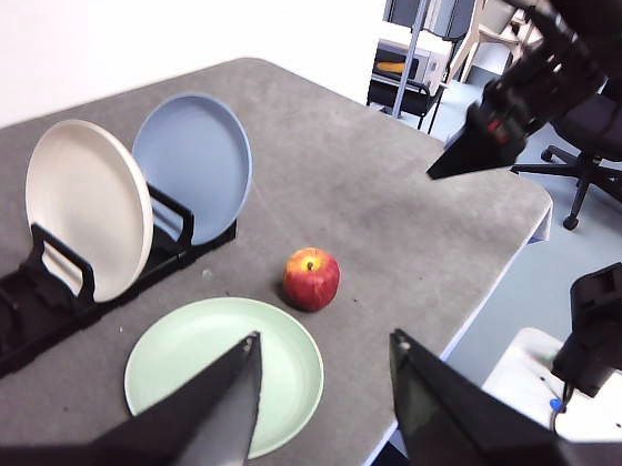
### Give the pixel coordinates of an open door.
not in view

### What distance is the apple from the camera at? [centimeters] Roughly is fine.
59 cm

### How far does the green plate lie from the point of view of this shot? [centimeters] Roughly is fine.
57 cm

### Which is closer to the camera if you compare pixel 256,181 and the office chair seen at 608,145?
pixel 256,181

